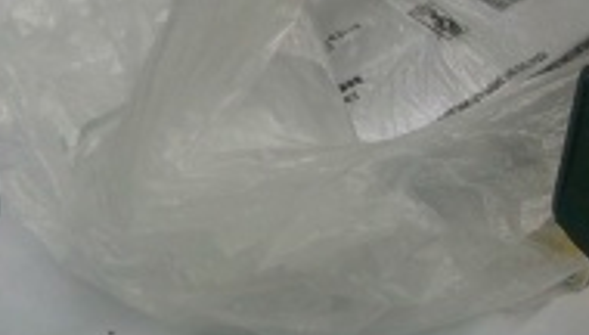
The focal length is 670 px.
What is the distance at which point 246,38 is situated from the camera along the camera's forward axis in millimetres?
151

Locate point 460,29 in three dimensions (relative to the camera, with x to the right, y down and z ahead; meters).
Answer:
(0.066, -0.056, 0.273)

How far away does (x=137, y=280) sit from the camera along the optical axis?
0.159 m

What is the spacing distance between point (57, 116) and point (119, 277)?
0.154ft

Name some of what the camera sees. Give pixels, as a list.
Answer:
- clear plastic bag (227, 134)

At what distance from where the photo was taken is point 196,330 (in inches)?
6.64

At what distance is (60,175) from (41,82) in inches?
1.06

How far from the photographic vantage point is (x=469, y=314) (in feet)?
0.576

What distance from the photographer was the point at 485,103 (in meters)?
0.244

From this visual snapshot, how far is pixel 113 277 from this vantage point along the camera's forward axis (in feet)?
0.531

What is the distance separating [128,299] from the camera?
163 millimetres

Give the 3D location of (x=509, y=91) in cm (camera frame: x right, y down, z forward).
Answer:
(7.7, -2.8, 25.0)

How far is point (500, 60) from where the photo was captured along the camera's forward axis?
26.4cm
